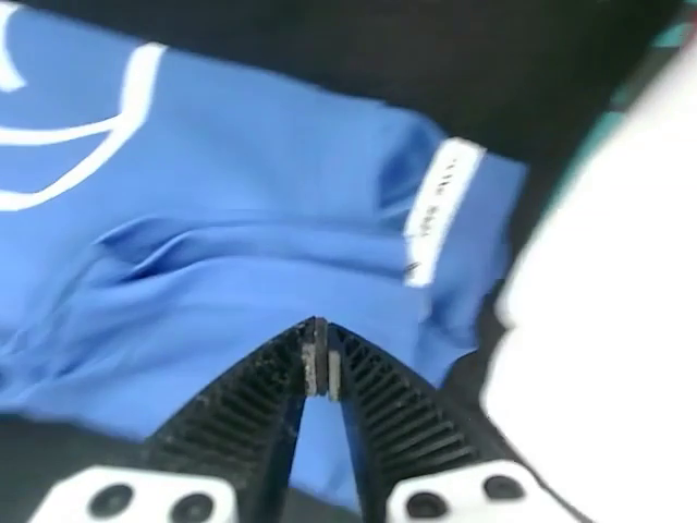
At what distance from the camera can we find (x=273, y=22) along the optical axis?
0.507ft

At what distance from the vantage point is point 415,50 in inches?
6.20

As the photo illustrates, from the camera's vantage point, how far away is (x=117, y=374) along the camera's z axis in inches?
6.86

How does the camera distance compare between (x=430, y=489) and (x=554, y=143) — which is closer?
(x=430, y=489)

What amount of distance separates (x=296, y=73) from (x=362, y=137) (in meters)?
0.03

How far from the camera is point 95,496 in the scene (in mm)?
73

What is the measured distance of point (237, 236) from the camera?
164 millimetres

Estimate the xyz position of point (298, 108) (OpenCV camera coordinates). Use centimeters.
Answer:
(-1.4, -4.6, 15.7)

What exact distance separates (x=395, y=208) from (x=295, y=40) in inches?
2.43

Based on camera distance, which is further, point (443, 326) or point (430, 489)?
point (443, 326)

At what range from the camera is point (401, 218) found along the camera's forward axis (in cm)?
16.5

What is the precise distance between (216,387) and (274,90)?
0.315 feet

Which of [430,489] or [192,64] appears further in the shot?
[192,64]

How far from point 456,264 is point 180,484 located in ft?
0.38

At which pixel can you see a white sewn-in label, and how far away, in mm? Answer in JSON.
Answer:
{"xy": [441, 213], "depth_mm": 163}

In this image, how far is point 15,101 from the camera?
0.16 meters

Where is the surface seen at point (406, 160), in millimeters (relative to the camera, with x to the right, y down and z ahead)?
(21, -30, 160)

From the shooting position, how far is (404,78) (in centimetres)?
16.0
